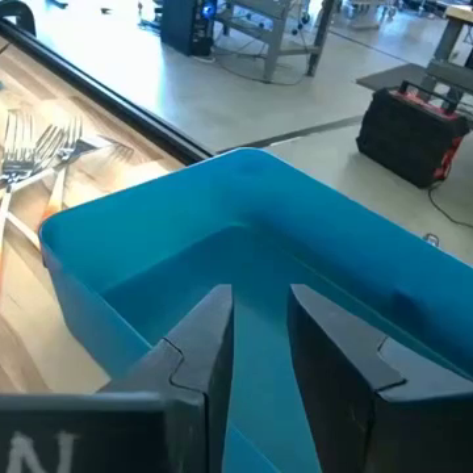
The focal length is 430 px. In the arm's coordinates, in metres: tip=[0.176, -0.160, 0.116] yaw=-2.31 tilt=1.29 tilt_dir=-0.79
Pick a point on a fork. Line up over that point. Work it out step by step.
Fork: at (19, 162)
Where the gripper would land: below the picture
Error right in the picture ≈ -0.179 m
Error up in the picture ≈ 0.269 m
Picture right, in the arm's axes = (cos(yaw), sin(yaw)) = (cos(-2.31), sin(-2.31)) = (-0.674, -0.739)
Picture up, in the arm's axes = (-sin(yaw), cos(yaw)) = (0.739, -0.674)
Move = error right · picture right + error up · picture up = -0.179 · (-0.674, -0.739) + 0.269 · (0.739, -0.674) = (0.319, -0.049) m
Goal = tip + move = (0.176, -0.160) + (0.319, -0.049) = (0.495, -0.209) m
Length of the move = √(0.319² + (-0.049)²) = 0.323 m
Already lined up (within 0.02 m)? 0.323 ≥ 0.02, so no
